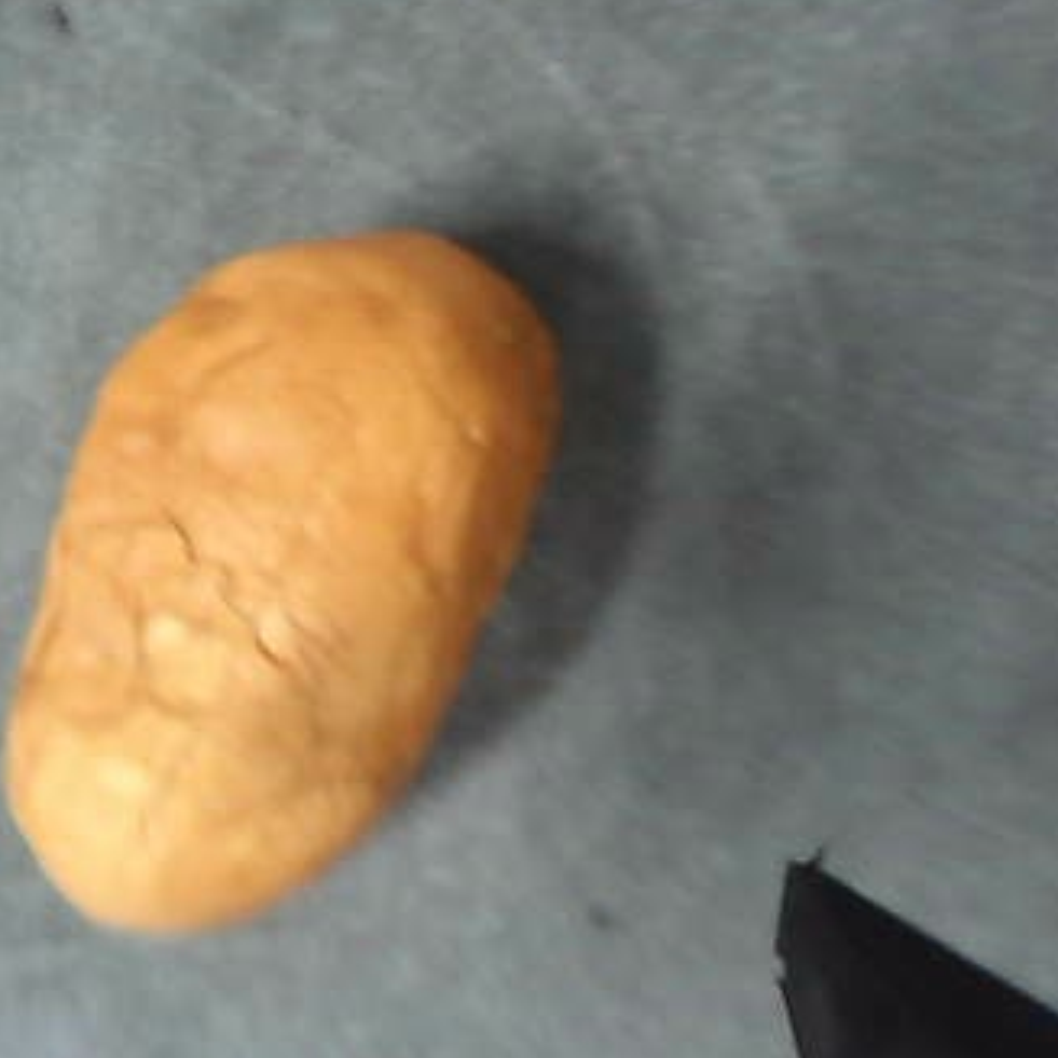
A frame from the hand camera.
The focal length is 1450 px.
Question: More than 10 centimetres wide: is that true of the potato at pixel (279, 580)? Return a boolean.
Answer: False

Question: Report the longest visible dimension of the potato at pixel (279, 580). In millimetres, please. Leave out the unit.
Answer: 85

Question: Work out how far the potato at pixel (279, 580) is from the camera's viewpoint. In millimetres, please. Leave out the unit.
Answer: 157

